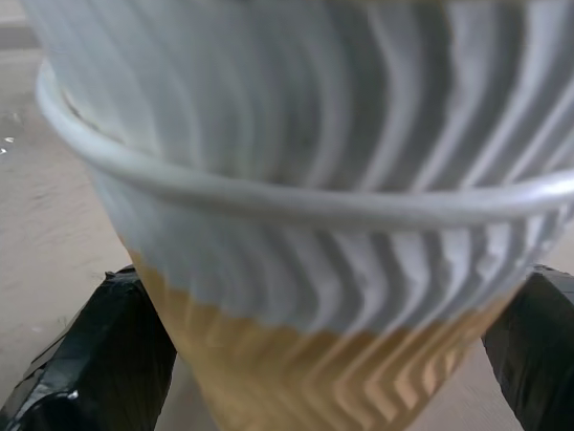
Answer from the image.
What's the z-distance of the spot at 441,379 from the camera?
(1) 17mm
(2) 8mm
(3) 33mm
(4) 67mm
(4) 67mm
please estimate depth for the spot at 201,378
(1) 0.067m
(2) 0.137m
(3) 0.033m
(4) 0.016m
(1) 0.067m
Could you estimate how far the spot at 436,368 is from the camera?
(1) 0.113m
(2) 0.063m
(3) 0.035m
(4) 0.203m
(2) 0.063m
